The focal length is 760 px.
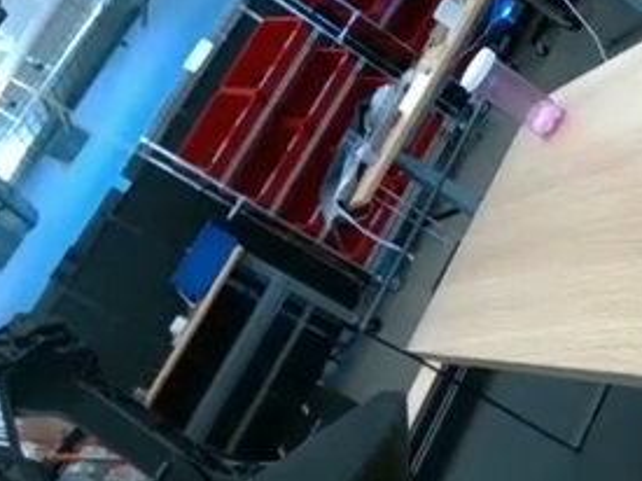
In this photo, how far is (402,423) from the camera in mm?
98

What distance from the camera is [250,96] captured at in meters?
4.033

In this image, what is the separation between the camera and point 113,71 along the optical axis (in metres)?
4.119

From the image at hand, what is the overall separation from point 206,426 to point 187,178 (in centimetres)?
125.1

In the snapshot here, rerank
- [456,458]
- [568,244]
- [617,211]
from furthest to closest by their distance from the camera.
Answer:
[456,458] > [568,244] > [617,211]

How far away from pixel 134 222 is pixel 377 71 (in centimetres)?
146.1

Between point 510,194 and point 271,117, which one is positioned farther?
point 271,117

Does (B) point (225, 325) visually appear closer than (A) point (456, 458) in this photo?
No

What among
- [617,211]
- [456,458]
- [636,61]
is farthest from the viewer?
[456,458]

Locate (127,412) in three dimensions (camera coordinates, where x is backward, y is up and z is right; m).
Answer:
(-0.710, -0.154, -0.167)

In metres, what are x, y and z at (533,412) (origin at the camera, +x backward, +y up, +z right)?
(-0.594, -0.141, 0.174)

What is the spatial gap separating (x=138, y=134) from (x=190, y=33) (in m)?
0.588

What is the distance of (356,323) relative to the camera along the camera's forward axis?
3927 millimetres

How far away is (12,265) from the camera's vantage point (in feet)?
13.267

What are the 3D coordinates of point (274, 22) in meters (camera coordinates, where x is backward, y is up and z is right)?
(-4.120, 1.126, -0.216)

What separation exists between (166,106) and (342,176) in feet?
5.154

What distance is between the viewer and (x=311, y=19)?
4.104 metres

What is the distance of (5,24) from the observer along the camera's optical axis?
399.8cm

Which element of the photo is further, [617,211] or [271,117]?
[271,117]

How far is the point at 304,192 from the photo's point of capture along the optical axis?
3.967 meters

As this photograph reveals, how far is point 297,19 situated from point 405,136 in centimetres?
171.3

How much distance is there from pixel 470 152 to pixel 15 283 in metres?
2.377

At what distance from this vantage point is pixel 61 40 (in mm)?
4041
